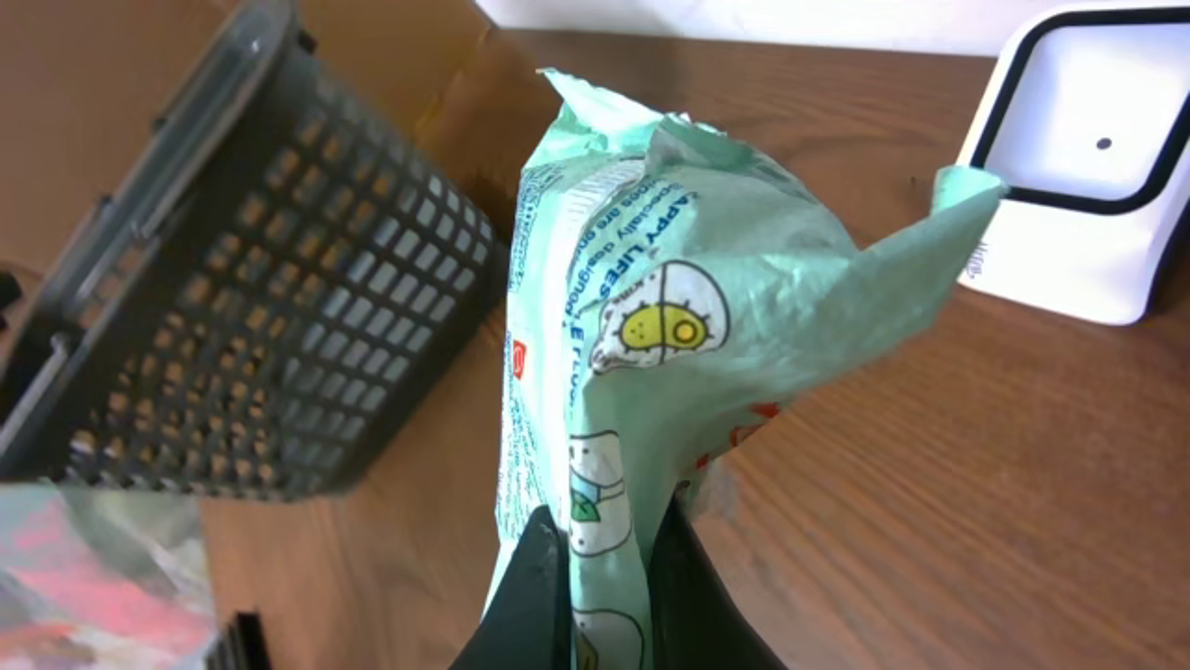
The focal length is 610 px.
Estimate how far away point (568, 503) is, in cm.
7.3
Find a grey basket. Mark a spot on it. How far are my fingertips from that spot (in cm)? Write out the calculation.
Where the fingertips would meet: pixel (588, 554), depth ≈ 9.5 cm
Grey basket: pixel (270, 289), depth ≈ 44.9 cm
Ahead = object depth - fingertip depth = 44.9 - 9.5 = 35.4 cm
Right of the fingertips ≈ -23.8 cm
Down from the fingertips ≈ -6.7 cm
Straight-line distance = √(ahead² + right² + down²) = √(35.4² + (-23.8)² + (-6.7)²) = 43.2 cm
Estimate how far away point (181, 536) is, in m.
0.932
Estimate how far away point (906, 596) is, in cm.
29.1
